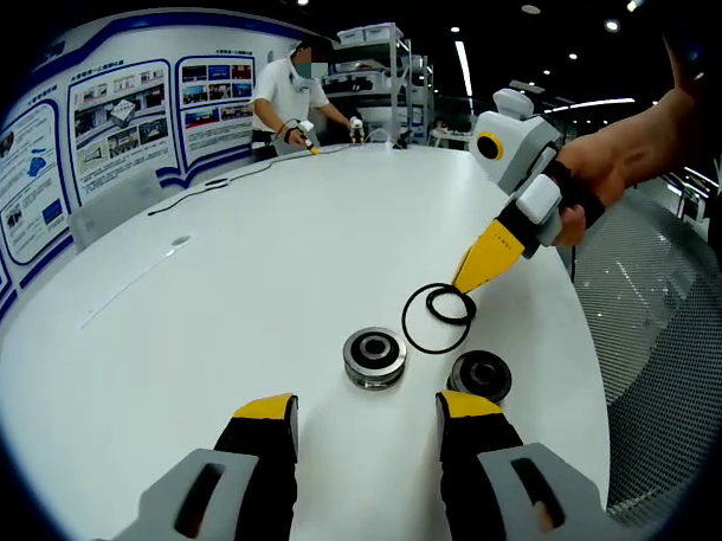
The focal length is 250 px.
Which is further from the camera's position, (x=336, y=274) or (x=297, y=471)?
(x=336, y=274)

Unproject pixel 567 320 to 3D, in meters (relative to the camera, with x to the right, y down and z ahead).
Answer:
(0.207, 0.048, 0.185)

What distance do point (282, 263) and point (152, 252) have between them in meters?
0.298

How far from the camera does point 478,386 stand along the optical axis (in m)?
0.125

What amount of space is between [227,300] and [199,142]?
229.3 centimetres

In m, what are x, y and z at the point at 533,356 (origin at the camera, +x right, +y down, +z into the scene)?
(0.138, 0.068, 0.158)

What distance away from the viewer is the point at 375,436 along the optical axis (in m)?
0.123

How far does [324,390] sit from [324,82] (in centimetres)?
279.2

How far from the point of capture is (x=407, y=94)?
230.2 centimetres

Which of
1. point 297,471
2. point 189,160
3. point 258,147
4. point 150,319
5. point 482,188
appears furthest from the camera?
point 189,160

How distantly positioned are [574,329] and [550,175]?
15.0 centimetres

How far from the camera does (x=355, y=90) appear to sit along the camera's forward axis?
1.941m

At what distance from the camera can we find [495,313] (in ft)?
0.668

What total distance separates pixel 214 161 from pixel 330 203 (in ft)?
7.170

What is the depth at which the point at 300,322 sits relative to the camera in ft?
0.668

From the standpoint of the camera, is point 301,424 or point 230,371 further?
point 230,371

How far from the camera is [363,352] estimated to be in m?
0.152

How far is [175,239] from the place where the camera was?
0.377 metres

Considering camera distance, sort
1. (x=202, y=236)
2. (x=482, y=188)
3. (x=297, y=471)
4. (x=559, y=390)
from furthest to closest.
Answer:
(x=482, y=188) > (x=202, y=236) > (x=559, y=390) > (x=297, y=471)

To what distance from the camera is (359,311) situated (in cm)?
21.3

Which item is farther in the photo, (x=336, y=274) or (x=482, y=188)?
(x=482, y=188)

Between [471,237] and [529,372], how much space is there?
224 mm

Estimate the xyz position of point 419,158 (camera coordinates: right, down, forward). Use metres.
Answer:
(0.246, -0.478, 0.969)
